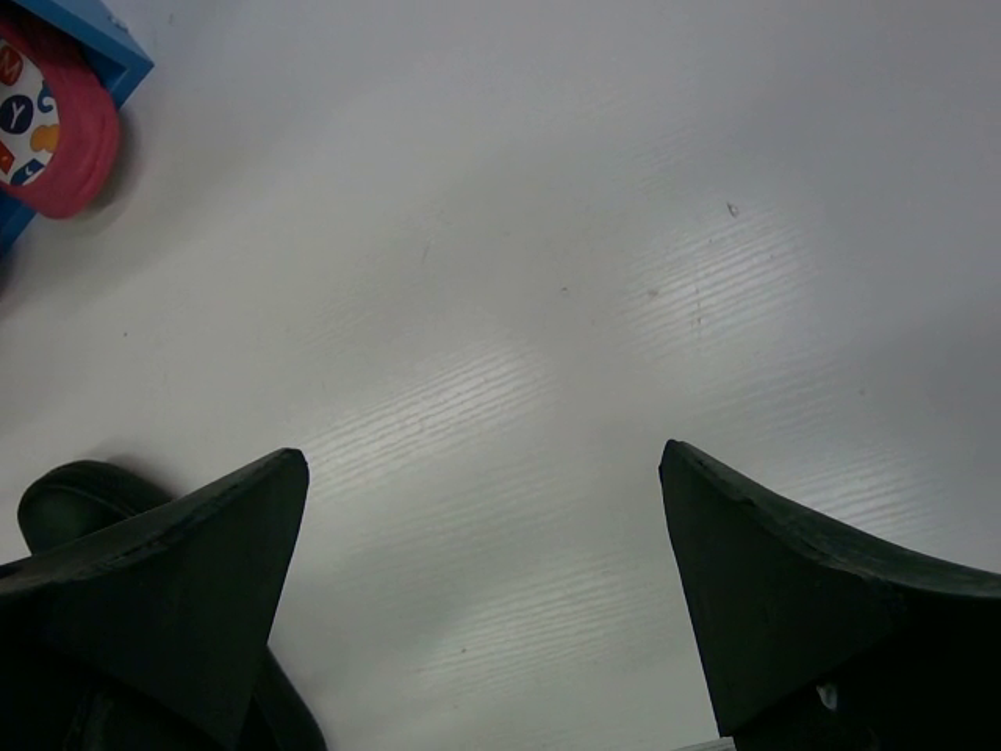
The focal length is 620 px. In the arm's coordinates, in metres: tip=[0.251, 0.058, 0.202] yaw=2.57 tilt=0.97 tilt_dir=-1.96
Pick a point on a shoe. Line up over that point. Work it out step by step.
Shoe: pixel (85, 496)
Where the gripper would land: (588, 439)
Offset right in the picture ~ -0.285 m
Offset up in the picture ~ -0.030 m
Picture right, in the arm's axes = (cos(yaw), sin(yaw)) = (cos(2.57), sin(2.57)) = (-0.841, 0.541)
Picture up, in the arm's axes = (-sin(yaw), cos(yaw)) = (-0.541, -0.841)
Move = offset right * picture right + offset up * picture up = -0.285 * (-0.841, 0.541) + (-0.030) * (-0.541, -0.841) = (0.256, -0.129) m
Target = tip + move = (0.251, 0.058) + (0.256, -0.129) = (0.507, -0.071) m
Length of the move = sqrt(0.256**2 + (-0.129)**2) = 0.287 m
Lined up before the move (within 0.02 m)? 0.287 >= 0.02, so no
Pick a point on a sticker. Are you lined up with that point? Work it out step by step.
Sticker: pixel (28, 110)
Where the gripper would land: (588, 439)
Offset right in the picture ~ -0.309 m
Offset up in the picture ~ 0.194 m
Picture right, in the arm's axes = (cos(yaw), sin(yaw)) = (cos(2.57), sin(2.57)) = (-0.841, 0.541)
Picture up, in the arm's axes = (-sin(yaw), cos(yaw)) = (-0.541, -0.841)
Move = offset right * picture right + offset up * picture up = -0.309 * (-0.841, 0.541) + 0.194 * (-0.541, -0.841) = (0.155, -0.330) m
Target = tip + move = (0.251, 0.058) + (0.155, -0.330) = (0.406, -0.272) m
Length of the move = sqrt(0.155**2 + (-0.330)**2) = 0.365 m
Lined up (within 0.02 m)? 0.365 >= 0.02, so no
